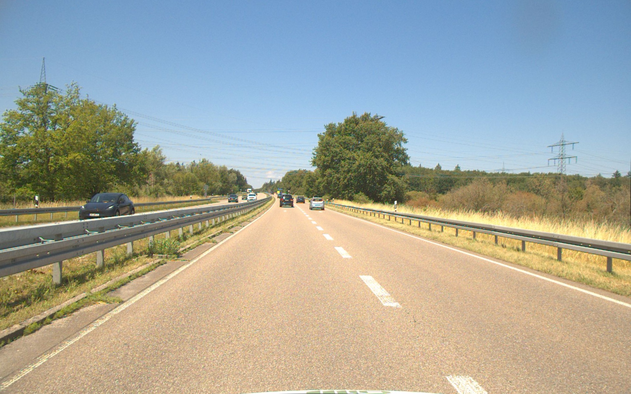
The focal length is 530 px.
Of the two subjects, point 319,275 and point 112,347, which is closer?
point 112,347

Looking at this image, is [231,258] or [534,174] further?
[534,174]

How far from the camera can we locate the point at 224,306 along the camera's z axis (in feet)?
24.4

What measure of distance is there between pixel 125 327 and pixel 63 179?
5386cm

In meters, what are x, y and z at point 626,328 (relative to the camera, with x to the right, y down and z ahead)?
(3.70, 1.55, 6.43)

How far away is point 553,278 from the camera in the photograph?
410 inches

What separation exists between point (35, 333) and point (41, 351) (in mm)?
695

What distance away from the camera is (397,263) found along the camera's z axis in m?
12.5

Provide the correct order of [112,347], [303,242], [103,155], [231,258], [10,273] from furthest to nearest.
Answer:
1. [103,155]
2. [303,242]
3. [231,258]
4. [10,273]
5. [112,347]

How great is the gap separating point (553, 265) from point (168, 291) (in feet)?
27.4

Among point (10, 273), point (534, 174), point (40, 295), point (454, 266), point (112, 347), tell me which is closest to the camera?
point (112, 347)

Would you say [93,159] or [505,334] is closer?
[505,334]

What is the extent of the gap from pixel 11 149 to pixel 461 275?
51787mm

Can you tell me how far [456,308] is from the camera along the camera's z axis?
750 centimetres

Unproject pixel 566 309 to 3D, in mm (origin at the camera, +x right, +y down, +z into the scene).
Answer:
(3493, 1568, 7553)

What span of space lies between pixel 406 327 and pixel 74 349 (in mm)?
3632

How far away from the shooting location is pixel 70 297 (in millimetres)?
7361

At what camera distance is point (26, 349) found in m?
5.34

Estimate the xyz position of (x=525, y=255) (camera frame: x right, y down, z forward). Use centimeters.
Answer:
(517, 149, 1338)

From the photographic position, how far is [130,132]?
65.4 meters

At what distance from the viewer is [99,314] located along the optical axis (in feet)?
22.5

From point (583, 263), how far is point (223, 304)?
843cm

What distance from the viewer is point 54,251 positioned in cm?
799
